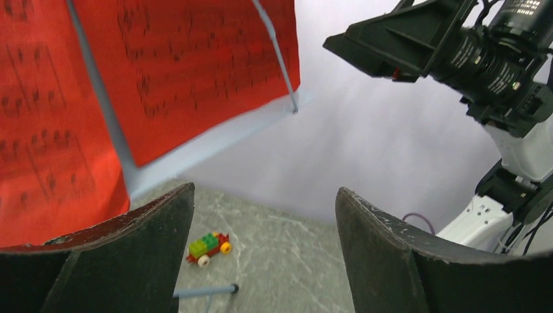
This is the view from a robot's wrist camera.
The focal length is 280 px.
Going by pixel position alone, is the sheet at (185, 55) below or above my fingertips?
In the photo, the sheet at (185, 55) is above the fingertips.

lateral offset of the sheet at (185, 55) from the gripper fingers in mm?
Something like 59 mm to the left.

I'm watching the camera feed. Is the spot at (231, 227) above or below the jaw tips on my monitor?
In the 2D image, the spot at (231, 227) is below the jaw tips.

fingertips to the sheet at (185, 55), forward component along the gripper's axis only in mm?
Roughly 101 mm ahead of the tips.

